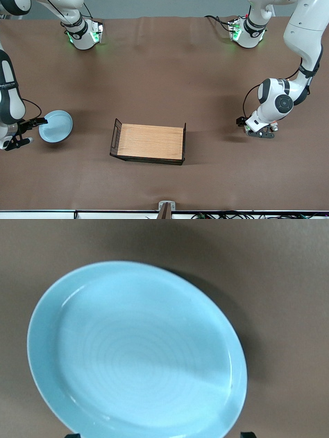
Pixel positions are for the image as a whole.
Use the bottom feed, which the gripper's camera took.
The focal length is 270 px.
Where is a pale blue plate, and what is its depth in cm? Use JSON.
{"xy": [137, 360], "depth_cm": 23.0}
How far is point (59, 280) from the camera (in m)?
0.203
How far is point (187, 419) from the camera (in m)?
0.243
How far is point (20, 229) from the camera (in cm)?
20.4
